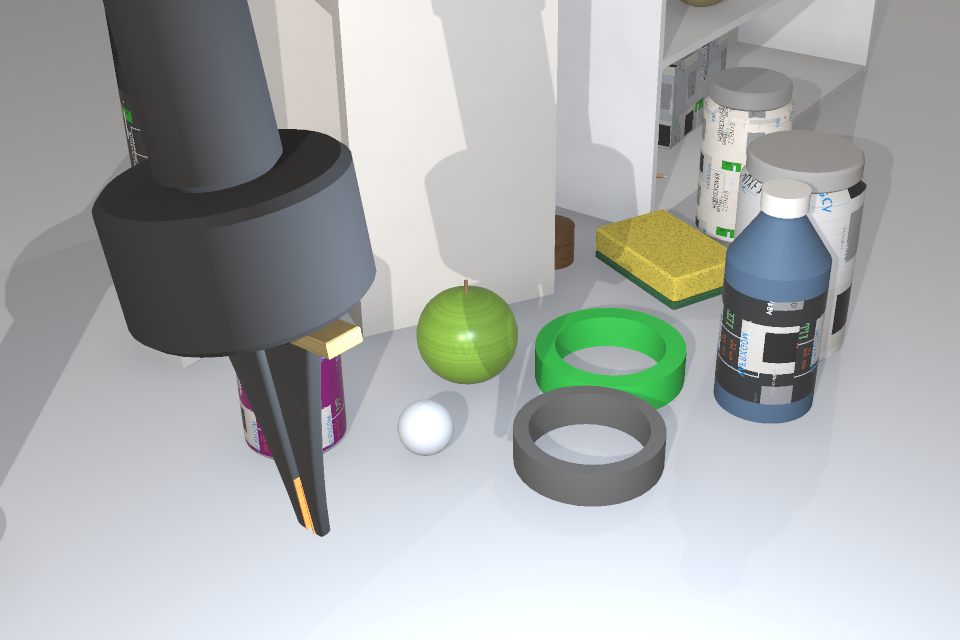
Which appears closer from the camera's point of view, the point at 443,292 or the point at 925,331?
the point at 443,292

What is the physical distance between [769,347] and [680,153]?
0.435 meters

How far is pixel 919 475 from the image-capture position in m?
0.777

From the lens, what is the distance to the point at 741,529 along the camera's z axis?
28.98 inches

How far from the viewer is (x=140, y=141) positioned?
950 mm

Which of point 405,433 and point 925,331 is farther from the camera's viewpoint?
point 925,331

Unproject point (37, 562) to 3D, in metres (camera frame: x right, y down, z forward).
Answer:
(-0.252, 0.138, 0.722)

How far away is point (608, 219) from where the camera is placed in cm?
109.0

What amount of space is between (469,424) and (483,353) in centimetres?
4.8

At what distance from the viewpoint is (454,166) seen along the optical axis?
89.4 centimetres

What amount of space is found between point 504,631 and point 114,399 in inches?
13.62

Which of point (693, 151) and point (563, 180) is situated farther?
point (693, 151)

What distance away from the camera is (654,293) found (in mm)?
970

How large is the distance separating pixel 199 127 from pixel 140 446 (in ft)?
1.572

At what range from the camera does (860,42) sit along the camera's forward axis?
1.391 m

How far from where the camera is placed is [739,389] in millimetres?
823

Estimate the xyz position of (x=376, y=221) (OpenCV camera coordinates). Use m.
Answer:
(-0.073, -0.069, 0.889)

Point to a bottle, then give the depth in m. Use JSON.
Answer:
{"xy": [773, 310], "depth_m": 0.784}
